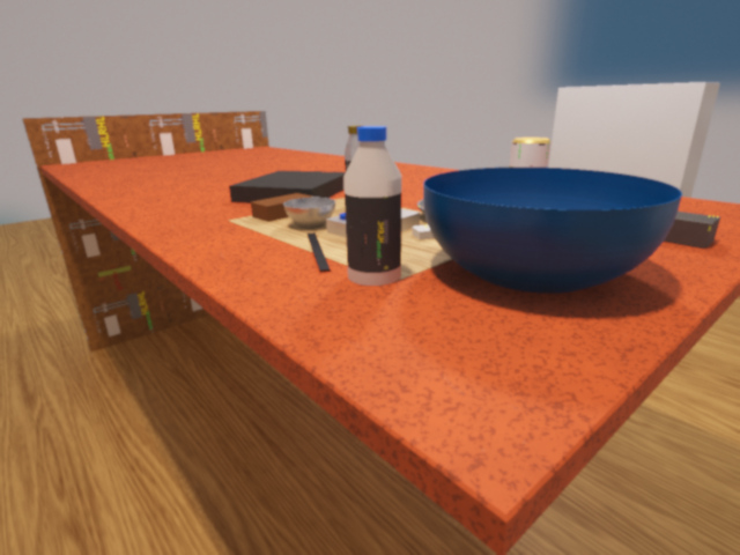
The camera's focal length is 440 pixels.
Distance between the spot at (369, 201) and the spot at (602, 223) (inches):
8.4
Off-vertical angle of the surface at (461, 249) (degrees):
26
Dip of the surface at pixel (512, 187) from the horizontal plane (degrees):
81
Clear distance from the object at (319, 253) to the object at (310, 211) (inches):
1.0
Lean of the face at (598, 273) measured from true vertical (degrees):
36
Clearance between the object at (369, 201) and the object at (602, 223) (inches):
1.0
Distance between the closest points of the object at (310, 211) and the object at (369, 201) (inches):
7.0
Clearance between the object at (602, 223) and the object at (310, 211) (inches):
7.7
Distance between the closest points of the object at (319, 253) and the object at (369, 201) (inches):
0.9
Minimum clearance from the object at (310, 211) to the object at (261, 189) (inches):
3.9
